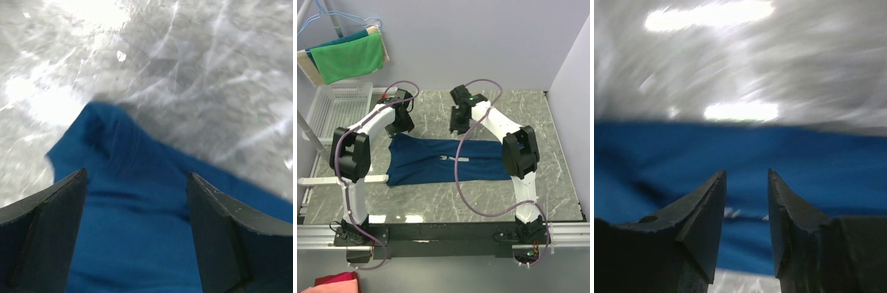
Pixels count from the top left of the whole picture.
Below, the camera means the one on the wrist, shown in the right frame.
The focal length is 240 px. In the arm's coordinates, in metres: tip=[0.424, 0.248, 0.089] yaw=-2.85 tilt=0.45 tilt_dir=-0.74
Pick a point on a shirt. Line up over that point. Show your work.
Shirt: at (859, 171)
Spot straight below the gripper: (768, 130)
Offset right in the image: about 0.080 m
Offset up in the image: about -0.031 m
Image right, in the arm's axes = (cos(yaw), sin(yaw)) = (cos(-2.85), sin(-2.85)) = (-0.958, -0.287)
Image up, in the arm's axes = (-sin(yaw), cos(yaw)) = (0.287, -0.958)
Move = offset right * image right + offset up * image up = 0.080 * (-0.958, -0.287) + (-0.031) * (0.287, -0.958) = (-0.086, 0.007) m
Goal = tip + move = (0.424, 0.248) + (-0.086, 0.007) = (0.338, 0.255) m
Length of the move = sqrt((-0.086)^2 + 0.007^2) = 0.086 m
Lined up already (within 0.02 m)? 0.086 >= 0.02, so no
